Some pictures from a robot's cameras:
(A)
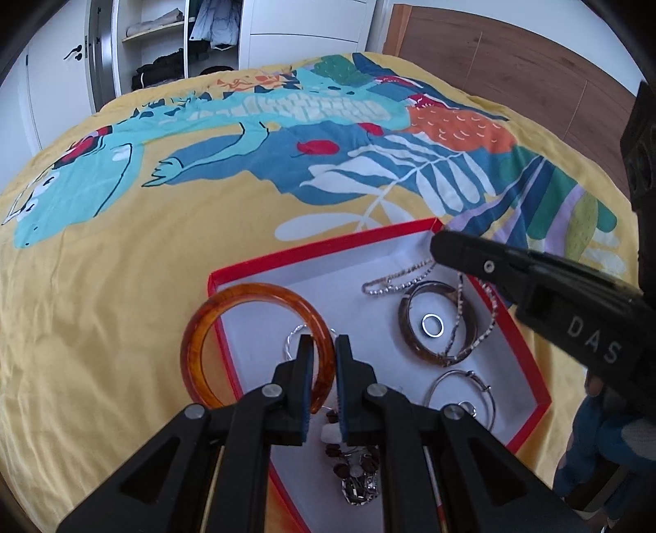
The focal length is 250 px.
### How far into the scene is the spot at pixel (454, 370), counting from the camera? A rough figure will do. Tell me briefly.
Roughly 170mm.

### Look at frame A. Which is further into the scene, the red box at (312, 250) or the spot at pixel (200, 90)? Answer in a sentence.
The spot at pixel (200, 90) is further away.

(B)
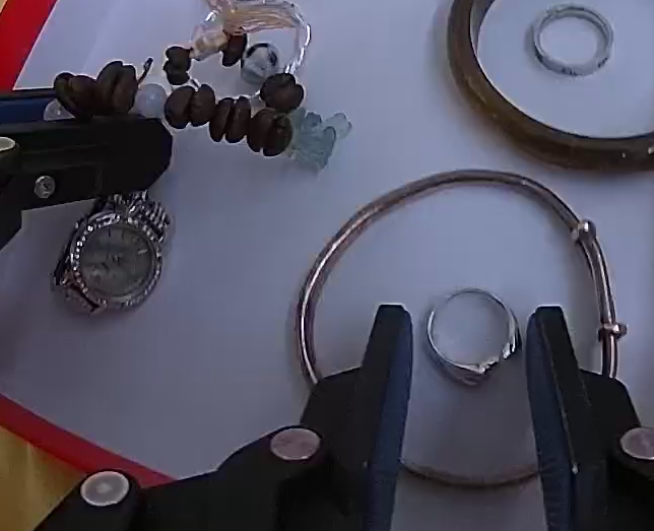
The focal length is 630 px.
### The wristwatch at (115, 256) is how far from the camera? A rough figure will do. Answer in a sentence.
Its depth is about 151mm.

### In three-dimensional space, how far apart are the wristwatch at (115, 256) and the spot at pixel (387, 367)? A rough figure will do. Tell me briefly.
Roughly 84mm in a straight line.

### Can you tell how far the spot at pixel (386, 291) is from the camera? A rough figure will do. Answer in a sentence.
The spot at pixel (386, 291) sits about 136mm away.

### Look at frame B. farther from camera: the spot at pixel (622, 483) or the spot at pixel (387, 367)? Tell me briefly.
the spot at pixel (387, 367)

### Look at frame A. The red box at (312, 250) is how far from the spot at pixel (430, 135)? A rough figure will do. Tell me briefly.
~423mm

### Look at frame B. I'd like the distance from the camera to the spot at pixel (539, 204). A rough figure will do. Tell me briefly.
Roughly 131mm.

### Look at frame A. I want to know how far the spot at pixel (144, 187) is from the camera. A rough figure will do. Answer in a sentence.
I'd say 246mm.

